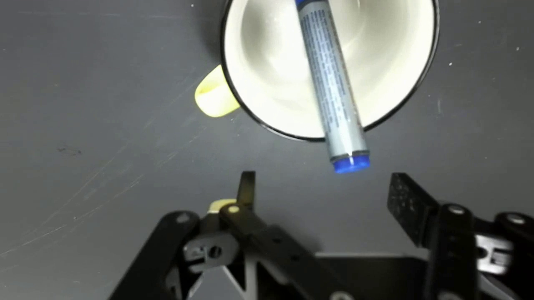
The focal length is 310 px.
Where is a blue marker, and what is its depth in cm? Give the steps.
Pixel: (332, 87)
Edge pixels: (314, 88), (348, 79)
Span in pixels = sqrt((348 - 314)^2 + (88 - 79)^2) = 35 px
Physical span ≈ 1.6 cm
Depth = focal length * physical span / span in pixels = 310 * 1.6 / 35 = 14.2 cm
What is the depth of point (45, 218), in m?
0.318
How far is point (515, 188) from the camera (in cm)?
29.8
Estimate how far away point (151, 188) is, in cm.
29.6
